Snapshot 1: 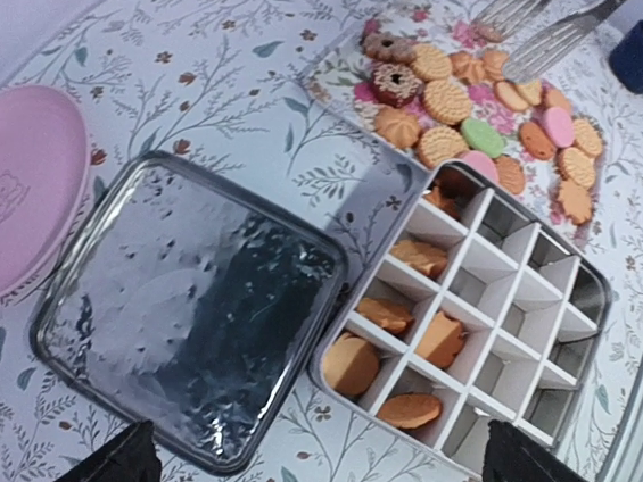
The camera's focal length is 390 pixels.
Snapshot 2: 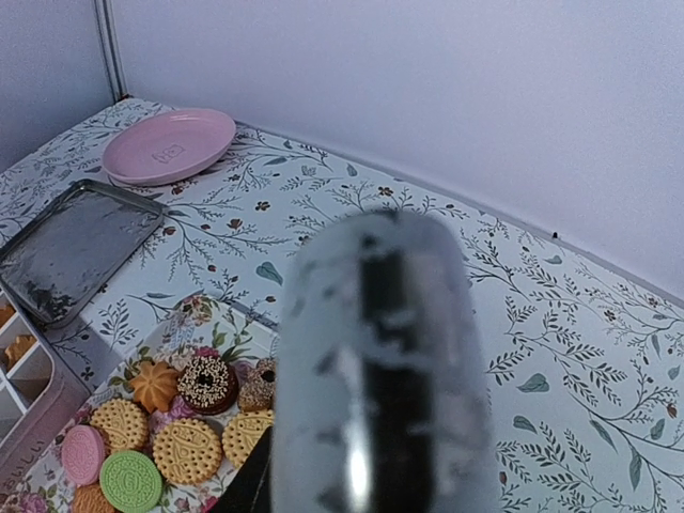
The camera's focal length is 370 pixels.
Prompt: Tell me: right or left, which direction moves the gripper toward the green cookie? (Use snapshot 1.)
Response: Right.

